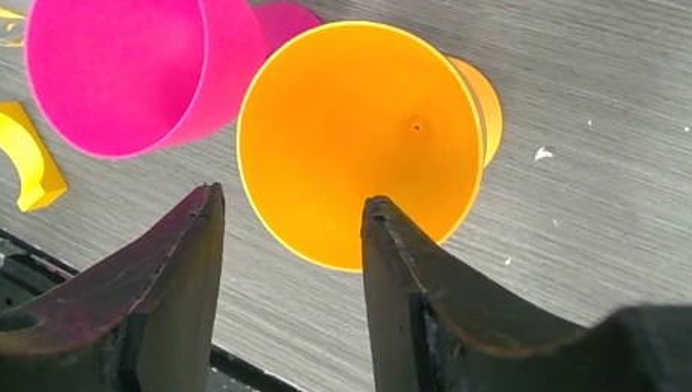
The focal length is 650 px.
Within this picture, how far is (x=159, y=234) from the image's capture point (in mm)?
112

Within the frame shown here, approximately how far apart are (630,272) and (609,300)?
19mm

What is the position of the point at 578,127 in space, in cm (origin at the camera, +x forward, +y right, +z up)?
(35.0, 12.2, 3.7)

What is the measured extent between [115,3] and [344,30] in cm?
11.5

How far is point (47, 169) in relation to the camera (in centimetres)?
44.1

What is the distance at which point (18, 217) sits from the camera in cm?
46.8

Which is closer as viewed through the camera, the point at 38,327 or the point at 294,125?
the point at 38,327

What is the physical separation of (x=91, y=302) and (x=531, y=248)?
313mm

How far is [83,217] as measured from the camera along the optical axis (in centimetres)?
45.1

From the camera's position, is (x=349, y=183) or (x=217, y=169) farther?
(x=217, y=169)

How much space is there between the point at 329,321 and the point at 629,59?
22.5 centimetres

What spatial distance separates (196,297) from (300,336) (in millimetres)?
308

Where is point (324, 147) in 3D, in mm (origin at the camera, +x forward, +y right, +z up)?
(276, -9, 21)

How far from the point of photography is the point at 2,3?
260mm

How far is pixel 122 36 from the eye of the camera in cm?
27.9

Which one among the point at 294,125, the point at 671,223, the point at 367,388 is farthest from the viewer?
the point at 367,388

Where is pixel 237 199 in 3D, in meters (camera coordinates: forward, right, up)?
(0.414, -0.070, -0.002)

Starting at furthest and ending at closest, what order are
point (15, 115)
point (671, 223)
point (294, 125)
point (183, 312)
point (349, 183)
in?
point (15, 115) → point (671, 223) → point (349, 183) → point (294, 125) → point (183, 312)

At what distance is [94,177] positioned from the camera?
0.443 metres

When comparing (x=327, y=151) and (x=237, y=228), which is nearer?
(x=327, y=151)

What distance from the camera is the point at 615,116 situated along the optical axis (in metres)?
0.344

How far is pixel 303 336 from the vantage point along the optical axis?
414mm

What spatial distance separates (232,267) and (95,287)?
336mm
